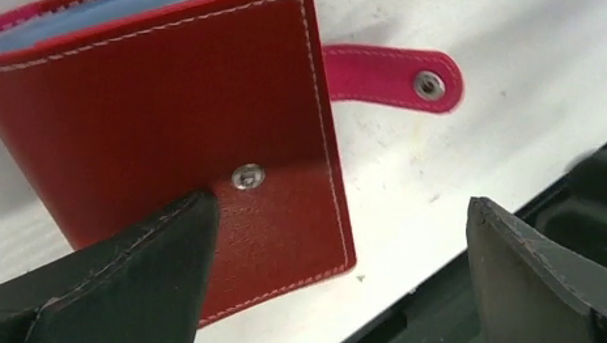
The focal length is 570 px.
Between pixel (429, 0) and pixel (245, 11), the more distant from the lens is pixel (429, 0).
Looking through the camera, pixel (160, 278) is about 11.4 centimetres away.
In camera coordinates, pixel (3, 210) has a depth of 15.6 centimetres.
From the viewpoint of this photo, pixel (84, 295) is 8.6 centimetres away.
